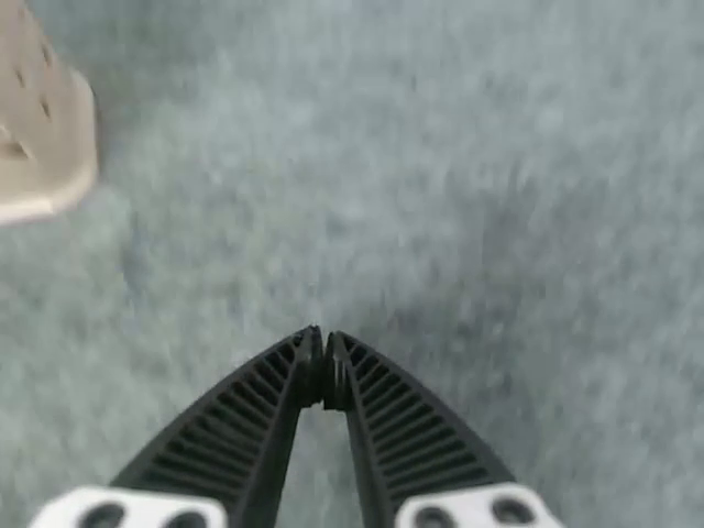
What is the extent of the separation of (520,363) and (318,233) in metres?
0.09

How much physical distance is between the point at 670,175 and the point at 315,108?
5.71 inches

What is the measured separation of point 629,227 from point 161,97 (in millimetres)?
197

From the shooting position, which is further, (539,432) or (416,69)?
(416,69)

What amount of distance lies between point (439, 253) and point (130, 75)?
15.7 cm

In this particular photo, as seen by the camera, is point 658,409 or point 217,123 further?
point 217,123

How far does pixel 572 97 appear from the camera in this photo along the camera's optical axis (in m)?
0.21

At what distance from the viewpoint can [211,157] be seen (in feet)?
0.66

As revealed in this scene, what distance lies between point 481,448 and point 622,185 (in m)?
0.15

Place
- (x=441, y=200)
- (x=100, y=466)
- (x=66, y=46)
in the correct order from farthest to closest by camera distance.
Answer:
(x=66, y=46), (x=441, y=200), (x=100, y=466)

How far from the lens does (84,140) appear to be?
0.662 ft

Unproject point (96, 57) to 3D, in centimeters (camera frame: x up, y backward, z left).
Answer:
(9.3, -22.3, 11.9)

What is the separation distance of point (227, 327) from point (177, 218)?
0.160 feet

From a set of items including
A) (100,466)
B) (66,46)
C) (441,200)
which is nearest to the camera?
(100,466)

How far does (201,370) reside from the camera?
0.547 ft

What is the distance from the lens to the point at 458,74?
21.7 centimetres

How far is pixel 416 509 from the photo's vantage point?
0.244 feet

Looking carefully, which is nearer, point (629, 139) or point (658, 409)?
point (658, 409)

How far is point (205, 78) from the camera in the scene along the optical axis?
21.8 centimetres

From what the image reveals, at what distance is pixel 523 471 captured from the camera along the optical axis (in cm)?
15.5

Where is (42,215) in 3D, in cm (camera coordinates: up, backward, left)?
(1.9, -19.1, 12.3)

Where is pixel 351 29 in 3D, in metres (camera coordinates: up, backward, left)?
(0.108, -0.229, 0.005)

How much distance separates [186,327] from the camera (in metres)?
0.17
